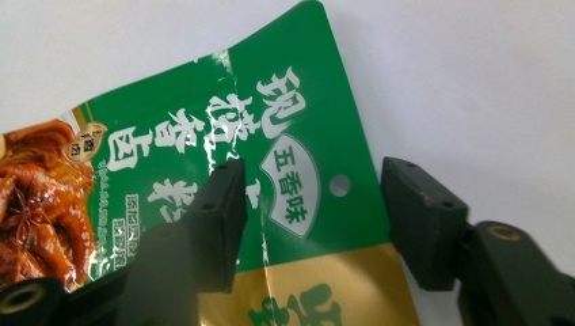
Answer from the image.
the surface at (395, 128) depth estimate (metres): 0.124
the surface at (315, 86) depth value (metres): 0.101
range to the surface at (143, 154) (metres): 0.137
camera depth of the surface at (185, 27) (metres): 0.168
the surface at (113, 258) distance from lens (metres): 0.125
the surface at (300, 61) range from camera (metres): 0.109
